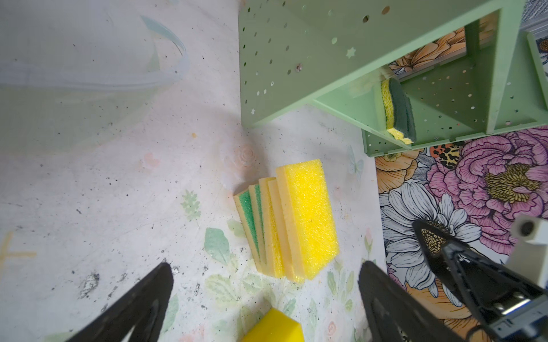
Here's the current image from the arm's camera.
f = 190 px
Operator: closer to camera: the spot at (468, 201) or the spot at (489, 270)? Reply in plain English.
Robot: I'd say the spot at (489, 270).
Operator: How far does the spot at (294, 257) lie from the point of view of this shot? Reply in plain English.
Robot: Roughly 21cm.
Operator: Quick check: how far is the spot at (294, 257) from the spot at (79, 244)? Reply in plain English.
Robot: Approximately 20cm.
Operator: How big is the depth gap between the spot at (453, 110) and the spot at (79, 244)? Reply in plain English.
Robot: Roughly 32cm.
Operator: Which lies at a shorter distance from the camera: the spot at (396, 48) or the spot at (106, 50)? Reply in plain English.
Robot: The spot at (396, 48) is nearer.
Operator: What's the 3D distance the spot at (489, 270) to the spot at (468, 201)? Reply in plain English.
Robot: It's about 48cm.
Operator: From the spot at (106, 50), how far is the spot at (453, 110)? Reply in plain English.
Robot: I get 71cm.
